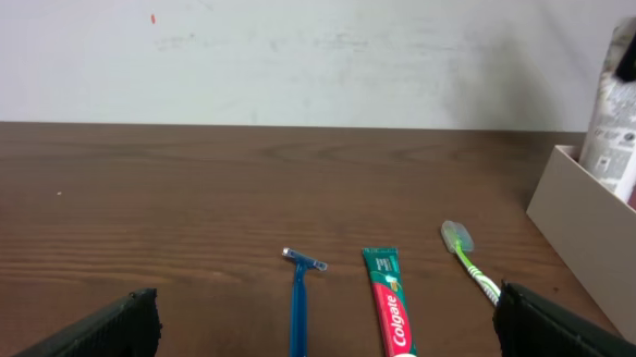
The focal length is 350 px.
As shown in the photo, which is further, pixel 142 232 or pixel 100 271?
pixel 142 232

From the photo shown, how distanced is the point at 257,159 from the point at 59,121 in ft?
1.21

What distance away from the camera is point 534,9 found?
1.759 feet

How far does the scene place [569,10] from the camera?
53.9 cm

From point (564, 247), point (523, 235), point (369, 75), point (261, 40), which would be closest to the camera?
point (564, 247)

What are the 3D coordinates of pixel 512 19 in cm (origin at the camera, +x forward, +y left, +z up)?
(54.3, -30.1, 24.7)

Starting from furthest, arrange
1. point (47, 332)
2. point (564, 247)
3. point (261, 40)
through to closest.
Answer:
1. point (261, 40)
2. point (564, 247)
3. point (47, 332)

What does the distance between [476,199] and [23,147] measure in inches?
25.32

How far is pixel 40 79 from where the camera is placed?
562 mm

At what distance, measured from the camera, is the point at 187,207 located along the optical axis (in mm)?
410

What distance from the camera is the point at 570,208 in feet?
1.14

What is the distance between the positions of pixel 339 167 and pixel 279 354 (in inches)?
11.50

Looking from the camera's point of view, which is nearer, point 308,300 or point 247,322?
point 247,322

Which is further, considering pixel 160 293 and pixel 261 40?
pixel 261 40

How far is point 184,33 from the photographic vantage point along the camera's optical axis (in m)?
0.53

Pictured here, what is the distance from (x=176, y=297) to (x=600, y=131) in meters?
0.41

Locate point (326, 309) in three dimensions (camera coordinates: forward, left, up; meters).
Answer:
(0.296, -0.007, -0.110)

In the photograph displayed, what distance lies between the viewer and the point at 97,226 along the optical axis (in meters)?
0.38

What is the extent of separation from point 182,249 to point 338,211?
17.4 centimetres

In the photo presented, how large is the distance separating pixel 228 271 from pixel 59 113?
1.582ft

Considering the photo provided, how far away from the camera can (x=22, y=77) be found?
0.56 meters

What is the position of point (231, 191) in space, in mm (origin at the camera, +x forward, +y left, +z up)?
(443, 108, -16)

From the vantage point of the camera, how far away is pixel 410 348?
25.1cm
